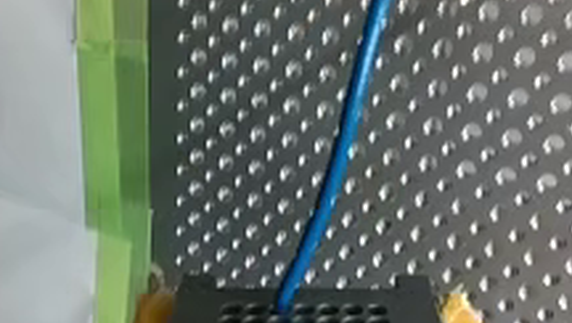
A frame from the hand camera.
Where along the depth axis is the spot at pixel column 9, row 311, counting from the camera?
In camera coordinates, the spot at pixel column 9, row 311 has a depth of 58.4cm.

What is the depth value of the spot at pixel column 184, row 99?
The spot at pixel column 184, row 99 appears at a camera distance of 47.1cm.

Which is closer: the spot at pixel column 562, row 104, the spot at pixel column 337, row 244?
Depth-wise, of the spot at pixel column 562, row 104 and the spot at pixel column 337, row 244, the nearer is the spot at pixel column 562, row 104.

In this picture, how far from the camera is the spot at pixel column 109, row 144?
The z-distance from the camera to the spot at pixel column 109, row 144 is 50.2cm.

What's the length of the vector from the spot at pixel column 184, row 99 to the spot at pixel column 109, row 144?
The spot at pixel column 184, row 99 and the spot at pixel column 109, row 144 are 6.4cm apart.

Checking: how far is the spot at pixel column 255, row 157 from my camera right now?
The spot at pixel column 255, row 157 is at a depth of 46.1cm.

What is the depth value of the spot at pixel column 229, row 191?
From where the picture was taken, the spot at pixel column 229, row 191 is about 47.4cm away.

